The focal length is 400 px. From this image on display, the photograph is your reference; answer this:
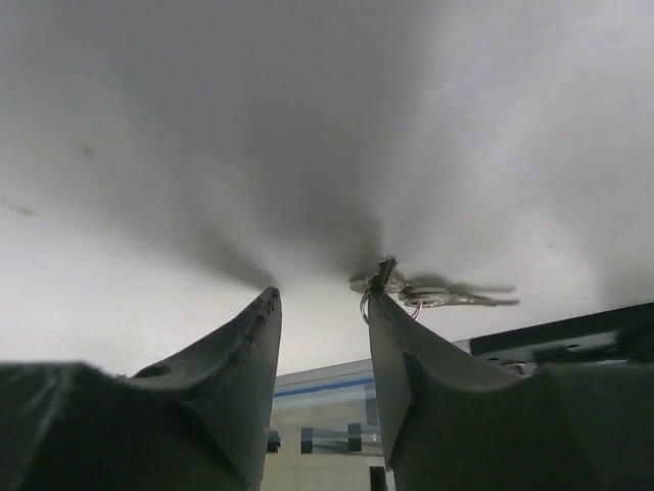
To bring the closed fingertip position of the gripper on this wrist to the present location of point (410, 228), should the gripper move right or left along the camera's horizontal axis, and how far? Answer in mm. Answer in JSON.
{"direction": "right", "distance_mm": 25}

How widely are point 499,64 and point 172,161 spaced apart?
6.9 cm

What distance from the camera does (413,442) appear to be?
73 millimetres

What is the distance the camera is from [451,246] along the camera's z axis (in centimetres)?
12.4

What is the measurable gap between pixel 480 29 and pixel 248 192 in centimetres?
6.1

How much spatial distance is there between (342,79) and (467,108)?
0.025 m

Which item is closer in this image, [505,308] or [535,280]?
[535,280]

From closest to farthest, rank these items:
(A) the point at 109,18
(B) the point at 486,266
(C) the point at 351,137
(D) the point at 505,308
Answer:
1. (A) the point at 109,18
2. (C) the point at 351,137
3. (B) the point at 486,266
4. (D) the point at 505,308

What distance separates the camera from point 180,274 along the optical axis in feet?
0.457

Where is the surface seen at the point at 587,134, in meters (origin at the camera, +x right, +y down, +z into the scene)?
(0.054, -0.024, 0.083)

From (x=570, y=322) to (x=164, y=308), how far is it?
7.47 inches

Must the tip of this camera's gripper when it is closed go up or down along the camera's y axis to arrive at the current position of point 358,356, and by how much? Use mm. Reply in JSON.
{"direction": "down", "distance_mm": 47}

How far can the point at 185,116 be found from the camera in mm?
78

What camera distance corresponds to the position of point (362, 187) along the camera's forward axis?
0.321 feet

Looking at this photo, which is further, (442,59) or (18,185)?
(18,185)

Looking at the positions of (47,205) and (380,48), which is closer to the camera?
(380,48)

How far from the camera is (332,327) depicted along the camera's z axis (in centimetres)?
18.9

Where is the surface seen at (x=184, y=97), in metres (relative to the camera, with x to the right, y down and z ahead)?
(-0.027, -0.028, 0.074)

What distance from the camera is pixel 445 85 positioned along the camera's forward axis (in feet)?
0.237

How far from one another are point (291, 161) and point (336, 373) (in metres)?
0.226

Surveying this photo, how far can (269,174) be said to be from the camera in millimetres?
93

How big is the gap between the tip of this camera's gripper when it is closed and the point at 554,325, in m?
0.125

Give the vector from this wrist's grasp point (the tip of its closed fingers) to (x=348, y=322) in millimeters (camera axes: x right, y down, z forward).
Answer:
(11, 17, 34)

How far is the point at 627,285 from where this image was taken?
0.152 m

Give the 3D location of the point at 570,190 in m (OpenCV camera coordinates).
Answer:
(0.061, -0.015, 0.100)

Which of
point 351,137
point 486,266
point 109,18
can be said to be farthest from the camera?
point 486,266

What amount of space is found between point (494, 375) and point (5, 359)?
28.4 cm
